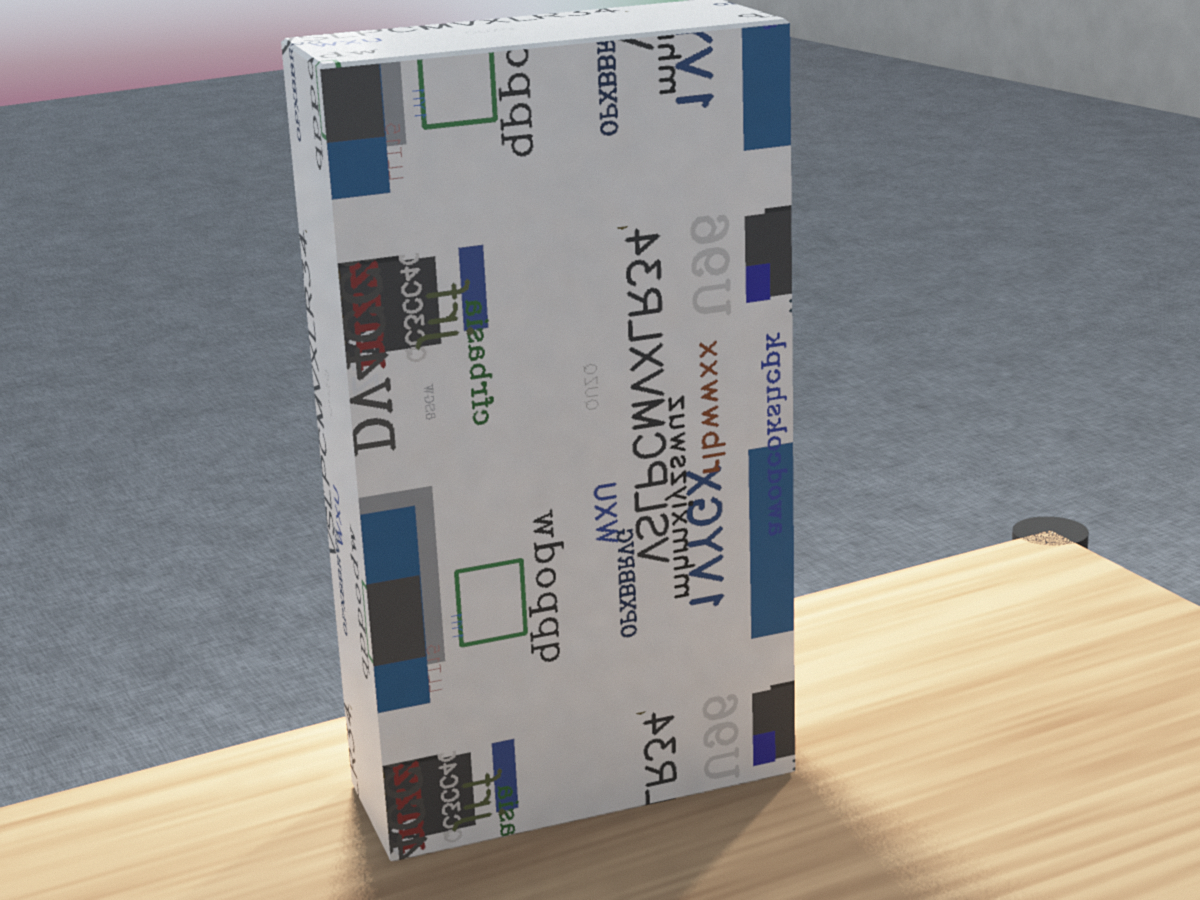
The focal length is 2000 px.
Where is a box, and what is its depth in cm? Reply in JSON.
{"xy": [553, 407], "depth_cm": 39.3}
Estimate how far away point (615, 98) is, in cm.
37.7
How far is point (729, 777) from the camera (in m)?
0.435
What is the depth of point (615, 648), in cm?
41.5
